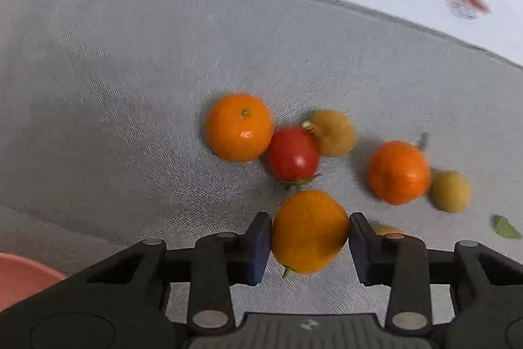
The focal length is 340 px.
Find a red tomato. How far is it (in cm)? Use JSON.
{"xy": [294, 153], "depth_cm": 19.3}
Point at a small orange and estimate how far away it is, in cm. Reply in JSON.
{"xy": [310, 231], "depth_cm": 13.4}
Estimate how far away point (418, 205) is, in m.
0.220
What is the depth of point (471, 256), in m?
0.088
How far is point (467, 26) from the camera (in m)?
0.295
